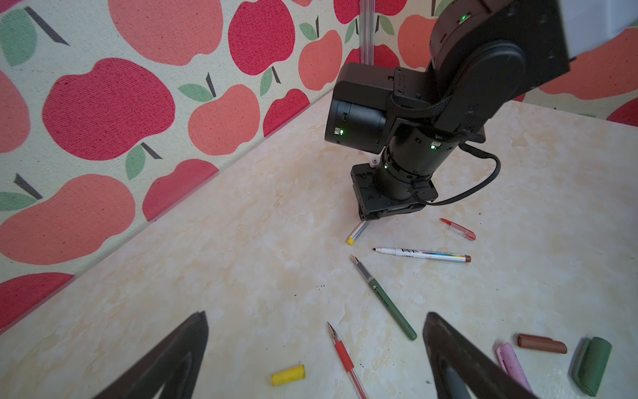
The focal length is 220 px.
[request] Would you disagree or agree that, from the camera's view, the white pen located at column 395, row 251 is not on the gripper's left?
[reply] Agree
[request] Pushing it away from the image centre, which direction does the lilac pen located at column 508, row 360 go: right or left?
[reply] Right
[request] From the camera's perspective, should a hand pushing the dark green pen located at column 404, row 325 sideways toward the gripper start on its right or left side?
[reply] Right
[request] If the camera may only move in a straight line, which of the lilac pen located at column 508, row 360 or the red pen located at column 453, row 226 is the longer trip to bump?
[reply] The red pen
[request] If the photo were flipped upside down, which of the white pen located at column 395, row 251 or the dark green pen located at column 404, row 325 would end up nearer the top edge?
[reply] The dark green pen
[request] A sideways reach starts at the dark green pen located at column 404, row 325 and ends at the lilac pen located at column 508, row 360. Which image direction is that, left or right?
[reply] Right
